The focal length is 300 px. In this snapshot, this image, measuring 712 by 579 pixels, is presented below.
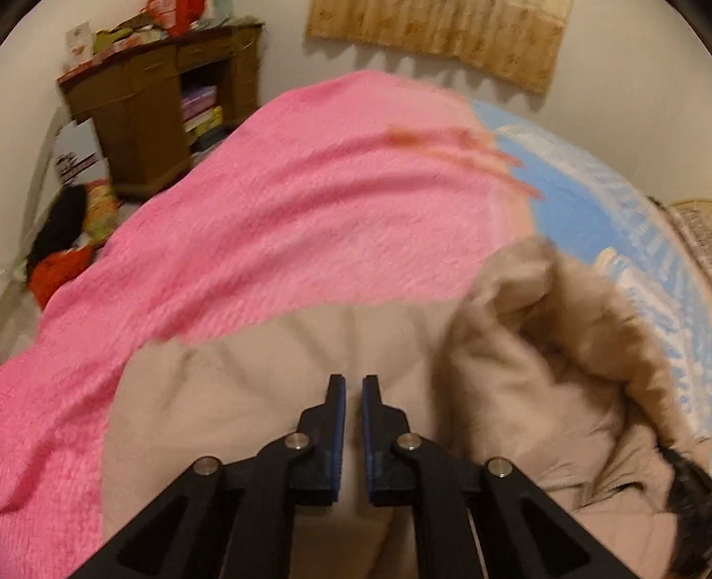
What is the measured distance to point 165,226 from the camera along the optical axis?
190mm

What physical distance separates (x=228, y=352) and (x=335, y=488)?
9.3cm

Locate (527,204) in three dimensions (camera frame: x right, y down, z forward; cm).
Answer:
(21.3, -10.9, 31.2)

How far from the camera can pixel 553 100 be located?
1.200 metres

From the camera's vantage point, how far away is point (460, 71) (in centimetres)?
128.5

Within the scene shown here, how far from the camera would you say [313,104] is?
398mm

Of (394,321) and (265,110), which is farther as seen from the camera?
(265,110)

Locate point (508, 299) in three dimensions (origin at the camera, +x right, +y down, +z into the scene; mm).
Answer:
(76, 4, 133)

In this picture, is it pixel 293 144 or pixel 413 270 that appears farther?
pixel 293 144

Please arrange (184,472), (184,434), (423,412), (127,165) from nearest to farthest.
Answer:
(184,472), (184,434), (423,412), (127,165)

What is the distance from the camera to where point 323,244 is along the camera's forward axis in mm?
201

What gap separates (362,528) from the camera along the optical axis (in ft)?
0.268

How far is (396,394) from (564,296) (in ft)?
0.366

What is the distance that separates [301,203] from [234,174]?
0.083 meters

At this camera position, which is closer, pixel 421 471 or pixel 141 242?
pixel 421 471

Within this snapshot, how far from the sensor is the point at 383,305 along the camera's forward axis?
169 mm

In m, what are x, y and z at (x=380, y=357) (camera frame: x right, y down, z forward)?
(0.012, 0.033, 0.141)

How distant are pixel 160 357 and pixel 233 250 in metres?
0.087

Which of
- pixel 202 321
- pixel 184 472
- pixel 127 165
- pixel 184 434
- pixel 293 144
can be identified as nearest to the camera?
pixel 184 472

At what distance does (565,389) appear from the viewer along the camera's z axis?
134 mm

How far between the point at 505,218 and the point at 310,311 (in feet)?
0.762

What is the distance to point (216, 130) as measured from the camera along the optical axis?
4.676 feet

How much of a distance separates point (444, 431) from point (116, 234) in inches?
11.07
